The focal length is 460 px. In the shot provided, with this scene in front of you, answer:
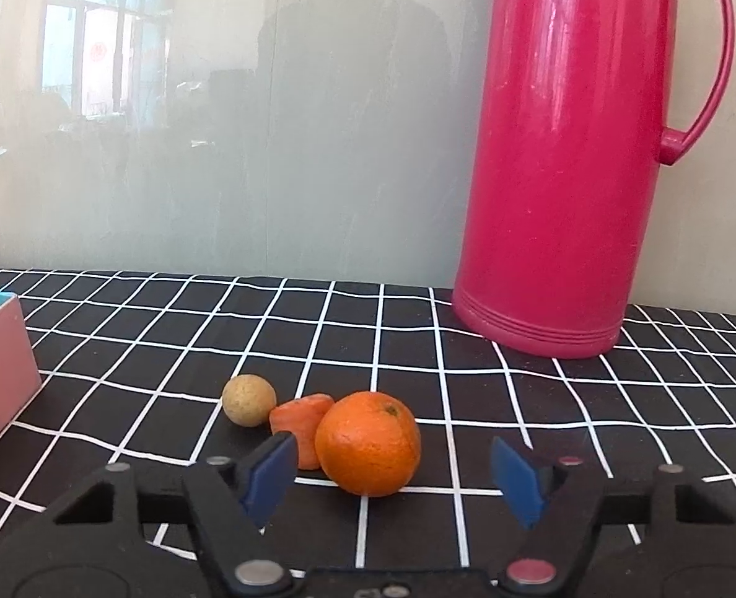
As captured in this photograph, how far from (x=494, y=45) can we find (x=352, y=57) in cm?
12.6

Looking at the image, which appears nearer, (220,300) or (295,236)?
(220,300)

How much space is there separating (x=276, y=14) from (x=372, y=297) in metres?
0.254

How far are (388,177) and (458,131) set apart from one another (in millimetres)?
70

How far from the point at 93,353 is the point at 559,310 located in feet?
1.001

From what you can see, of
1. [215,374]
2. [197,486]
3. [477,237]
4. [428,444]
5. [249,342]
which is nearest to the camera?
[197,486]

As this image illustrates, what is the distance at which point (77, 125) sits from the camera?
14.44 inches

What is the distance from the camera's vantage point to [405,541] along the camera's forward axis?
15.9 centimetres

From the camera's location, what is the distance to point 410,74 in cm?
34.5

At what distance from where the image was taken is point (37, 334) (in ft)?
0.899

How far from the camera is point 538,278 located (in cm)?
28.3

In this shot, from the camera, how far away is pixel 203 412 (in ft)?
0.726

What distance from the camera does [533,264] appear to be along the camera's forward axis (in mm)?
282

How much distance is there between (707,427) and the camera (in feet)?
0.717

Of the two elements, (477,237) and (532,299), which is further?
(477,237)

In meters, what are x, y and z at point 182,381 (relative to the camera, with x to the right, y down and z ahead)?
(-0.106, 0.045, 0.244)

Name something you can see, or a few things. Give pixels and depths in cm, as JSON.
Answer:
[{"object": "red flask", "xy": [582, 146], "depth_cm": 24.8}, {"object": "small tan fruit", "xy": [248, 399], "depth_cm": 20.2}]

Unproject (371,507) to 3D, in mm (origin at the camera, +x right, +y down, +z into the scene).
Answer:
(1, 85, 174)
